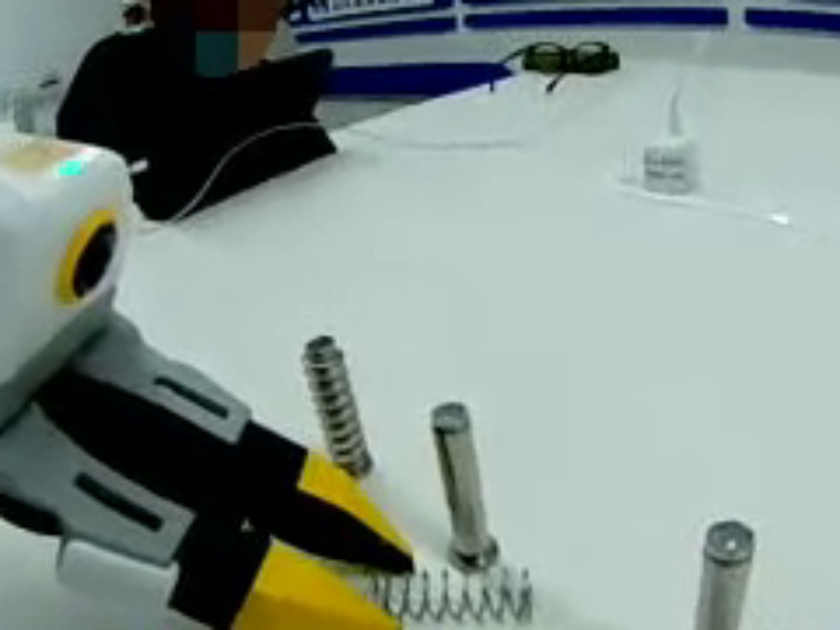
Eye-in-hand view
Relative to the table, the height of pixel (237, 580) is 4 cm.
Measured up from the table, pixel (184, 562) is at 5 cm.
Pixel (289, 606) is 3 cm above the table.
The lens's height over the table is 18 cm.
